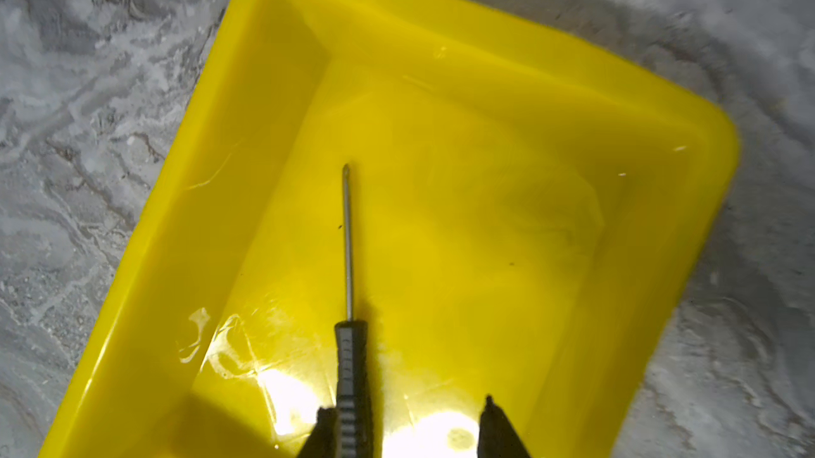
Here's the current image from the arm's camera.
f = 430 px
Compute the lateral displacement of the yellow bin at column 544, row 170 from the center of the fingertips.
0.061 m right
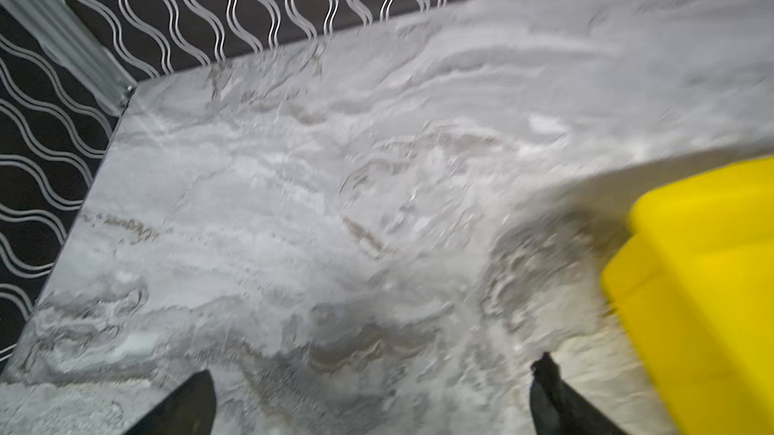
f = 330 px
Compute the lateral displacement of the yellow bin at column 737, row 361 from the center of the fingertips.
0.133 m right
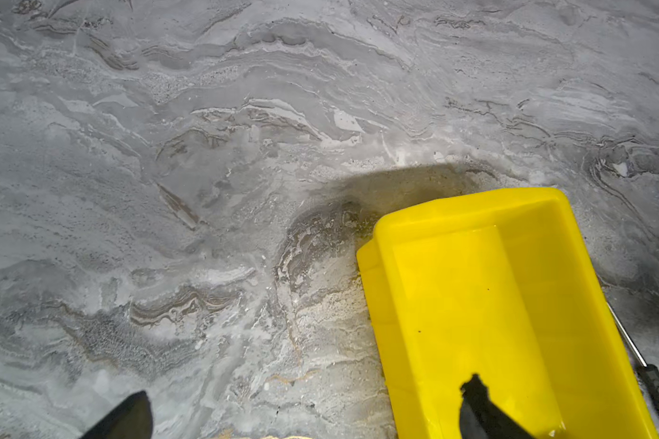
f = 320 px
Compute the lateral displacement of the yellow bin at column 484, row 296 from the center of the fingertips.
0.170 m right
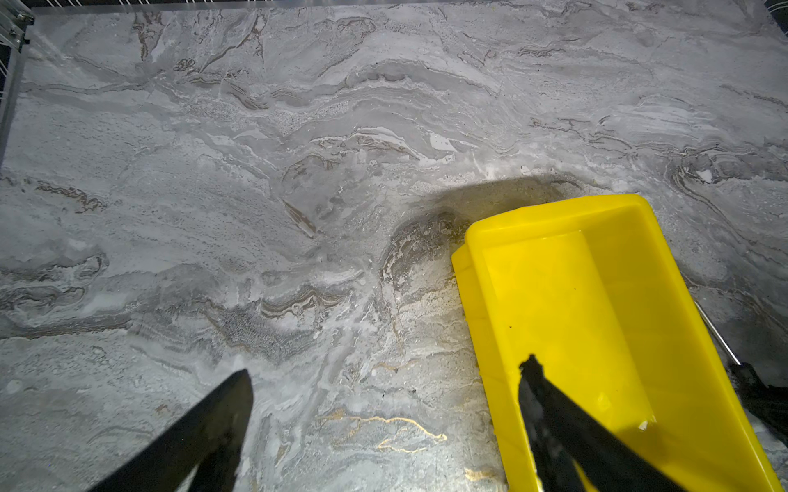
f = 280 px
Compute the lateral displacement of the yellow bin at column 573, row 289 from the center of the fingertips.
0.198 m right
